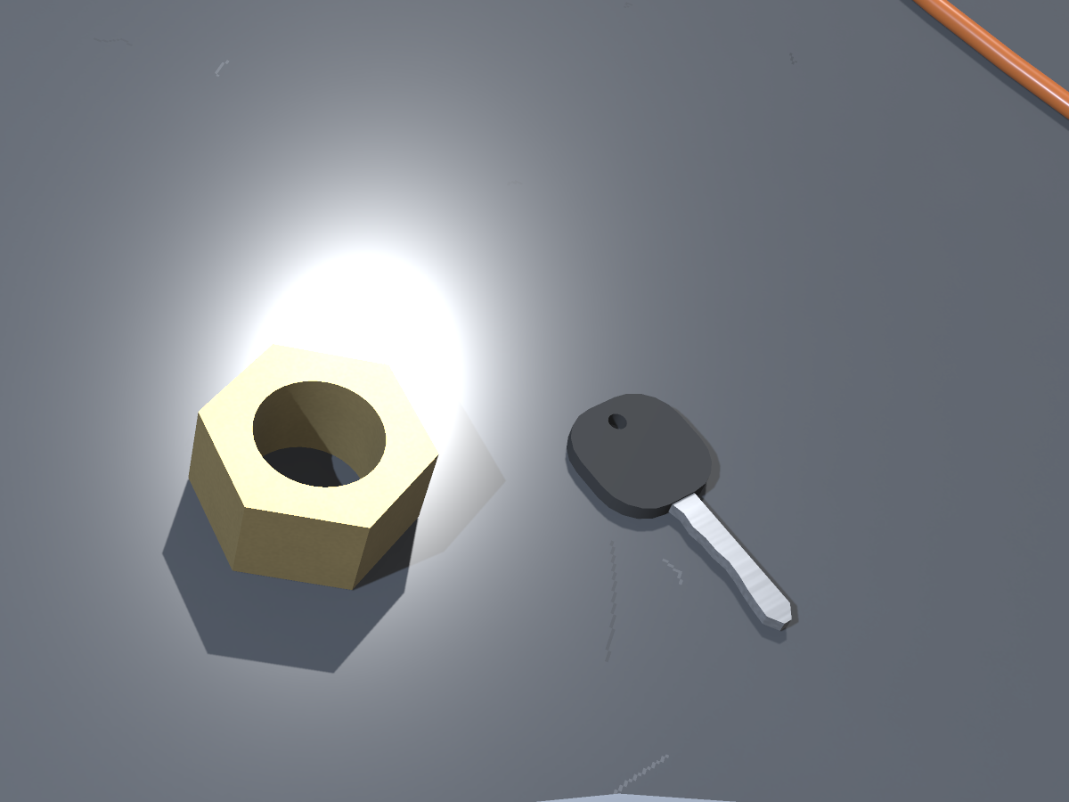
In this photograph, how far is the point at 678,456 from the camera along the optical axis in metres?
0.369

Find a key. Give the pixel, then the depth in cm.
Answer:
(664, 483), 36.4 cm

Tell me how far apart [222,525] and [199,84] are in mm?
126

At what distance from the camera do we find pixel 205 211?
38.6 cm

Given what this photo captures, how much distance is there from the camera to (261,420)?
0.337 m

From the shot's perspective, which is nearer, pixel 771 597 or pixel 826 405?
pixel 771 597

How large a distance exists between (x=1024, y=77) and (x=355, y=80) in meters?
0.183

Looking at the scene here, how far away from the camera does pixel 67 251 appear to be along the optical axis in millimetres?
370

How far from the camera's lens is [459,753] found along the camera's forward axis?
319mm

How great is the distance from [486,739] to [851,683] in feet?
0.245

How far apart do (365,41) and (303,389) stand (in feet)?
0.417

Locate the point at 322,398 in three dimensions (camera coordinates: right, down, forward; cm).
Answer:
(-4.0, 0.0, 34.2)

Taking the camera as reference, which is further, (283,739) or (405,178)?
(405,178)

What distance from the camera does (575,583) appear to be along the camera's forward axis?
0.348 meters

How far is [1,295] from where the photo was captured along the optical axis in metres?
0.359

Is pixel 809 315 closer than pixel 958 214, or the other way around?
pixel 809 315

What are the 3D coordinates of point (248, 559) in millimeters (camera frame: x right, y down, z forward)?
(-52, 29, 328)

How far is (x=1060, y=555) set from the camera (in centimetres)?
38.2
